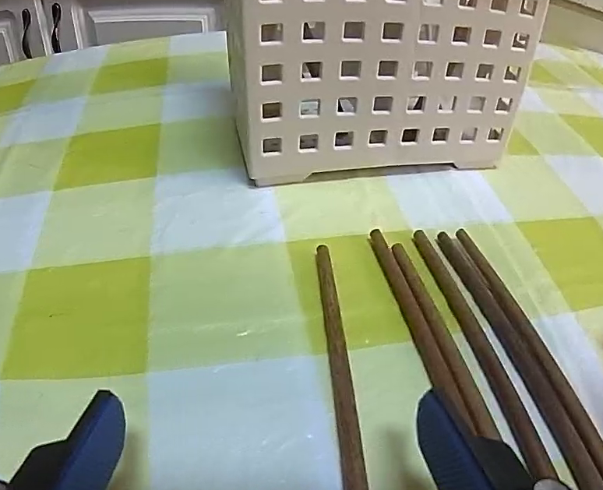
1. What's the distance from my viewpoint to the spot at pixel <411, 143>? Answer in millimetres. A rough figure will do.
Relative to the camera, the spot at pixel <411, 143> sits at a depth of 230 millimetres.
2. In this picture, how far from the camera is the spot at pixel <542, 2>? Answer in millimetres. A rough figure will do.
The distance from the camera to the spot at pixel <542, 2> is 184 millimetres.
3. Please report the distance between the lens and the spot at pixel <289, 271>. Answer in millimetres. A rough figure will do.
The estimated depth of the spot at pixel <289, 271> from the camera is 190 millimetres.
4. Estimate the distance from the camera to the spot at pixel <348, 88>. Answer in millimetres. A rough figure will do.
The image puts the spot at pixel <348, 88> at a depth of 201 millimetres.
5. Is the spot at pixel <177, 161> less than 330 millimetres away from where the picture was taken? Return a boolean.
true
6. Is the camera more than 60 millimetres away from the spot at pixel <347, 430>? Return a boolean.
true
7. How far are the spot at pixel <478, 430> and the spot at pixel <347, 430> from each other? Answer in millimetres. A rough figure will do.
The direct distance between the spot at pixel <478, 430> and the spot at pixel <347, 430> works out to 43 millimetres.
